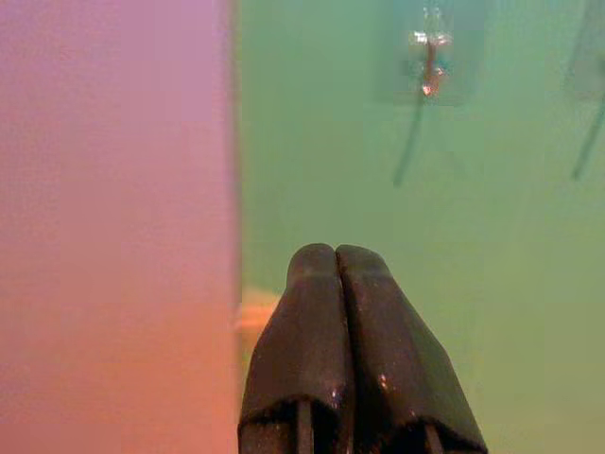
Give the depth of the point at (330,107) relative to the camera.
8.0 inches
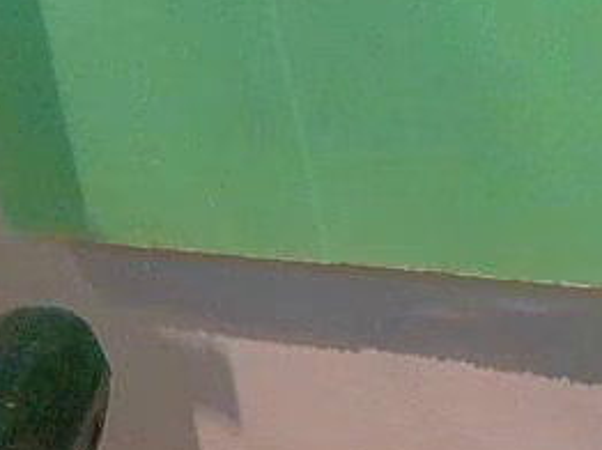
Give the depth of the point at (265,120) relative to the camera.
13.6 inches
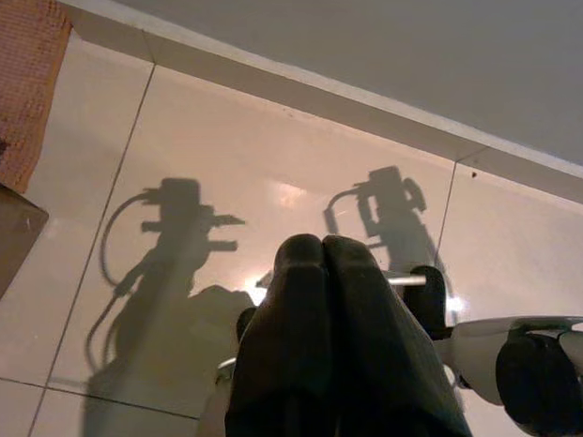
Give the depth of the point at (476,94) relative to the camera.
20.3 inches
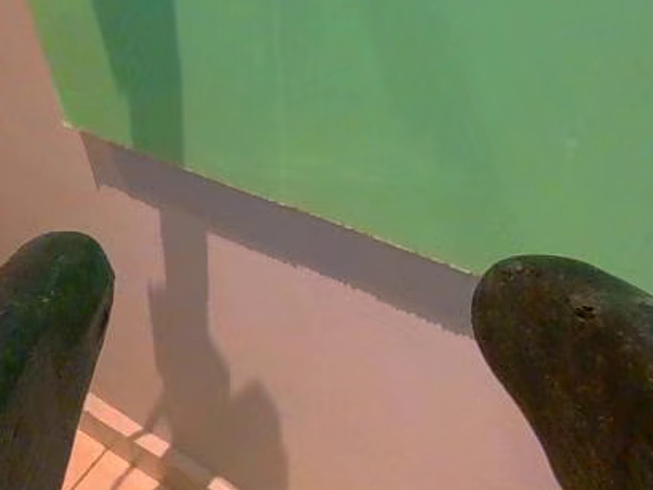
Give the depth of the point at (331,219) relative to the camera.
13.2 inches
